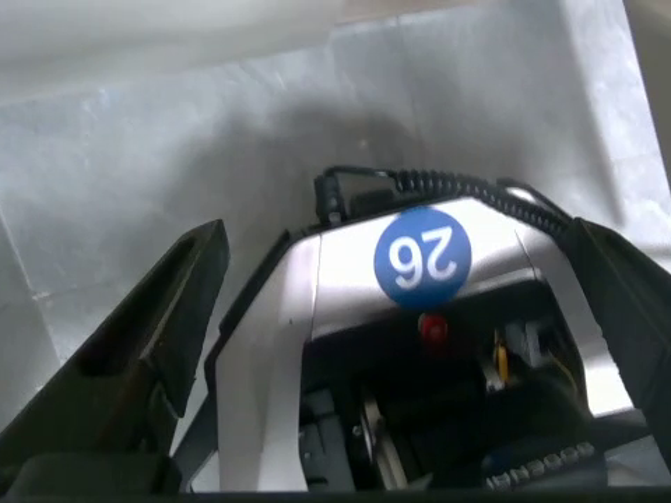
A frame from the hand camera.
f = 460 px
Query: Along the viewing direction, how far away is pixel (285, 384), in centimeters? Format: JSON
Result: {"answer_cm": 44.1}
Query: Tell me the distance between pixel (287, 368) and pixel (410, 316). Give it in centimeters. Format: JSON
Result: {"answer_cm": 12.8}
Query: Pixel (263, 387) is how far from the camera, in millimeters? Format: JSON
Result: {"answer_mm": 442}
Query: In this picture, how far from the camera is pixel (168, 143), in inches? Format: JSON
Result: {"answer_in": 22.6}
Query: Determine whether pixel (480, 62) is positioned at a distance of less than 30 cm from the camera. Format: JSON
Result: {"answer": false}
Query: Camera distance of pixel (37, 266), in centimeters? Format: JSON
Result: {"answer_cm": 59.4}
